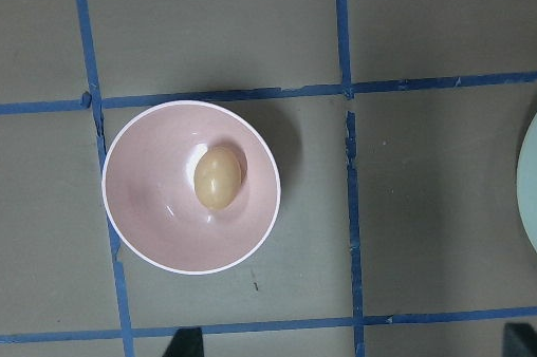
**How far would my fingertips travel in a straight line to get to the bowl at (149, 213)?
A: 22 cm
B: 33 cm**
B

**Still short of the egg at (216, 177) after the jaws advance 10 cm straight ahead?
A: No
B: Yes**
B

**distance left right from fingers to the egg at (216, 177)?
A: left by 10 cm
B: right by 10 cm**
A

